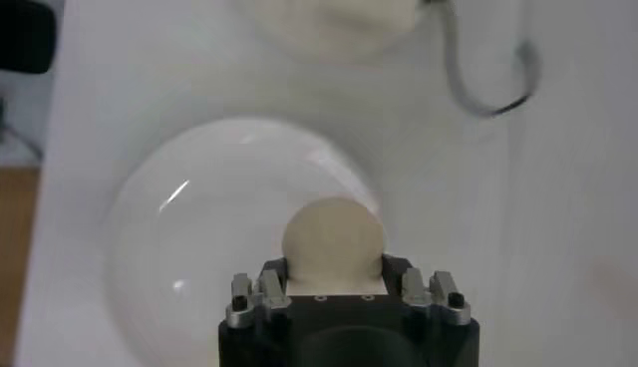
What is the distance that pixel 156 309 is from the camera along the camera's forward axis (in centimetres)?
37.4

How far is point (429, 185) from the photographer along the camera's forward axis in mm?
430

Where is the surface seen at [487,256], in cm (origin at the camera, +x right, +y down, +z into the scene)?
(22.1, 9.3, 43.9)

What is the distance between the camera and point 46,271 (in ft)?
1.143

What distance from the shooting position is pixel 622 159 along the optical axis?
0.407 m

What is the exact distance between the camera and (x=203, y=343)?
38.4cm

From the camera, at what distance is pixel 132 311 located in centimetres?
36.8

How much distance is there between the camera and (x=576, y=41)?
0.422 m

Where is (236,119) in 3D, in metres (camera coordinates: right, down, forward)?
(-0.102, -0.081, 0.393)

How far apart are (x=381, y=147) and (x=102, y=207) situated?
1.093 ft

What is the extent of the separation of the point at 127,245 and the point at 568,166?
0.554 m

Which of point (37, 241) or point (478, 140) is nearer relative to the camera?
point (37, 241)

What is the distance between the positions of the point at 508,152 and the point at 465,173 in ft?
0.239

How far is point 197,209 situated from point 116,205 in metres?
0.084

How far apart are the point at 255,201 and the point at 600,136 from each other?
1.443ft

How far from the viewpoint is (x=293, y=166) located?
411 mm

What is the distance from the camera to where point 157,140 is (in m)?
0.383

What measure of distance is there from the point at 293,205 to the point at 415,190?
0.516ft

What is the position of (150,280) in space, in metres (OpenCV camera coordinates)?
(-0.196, 0.106, 0.372)
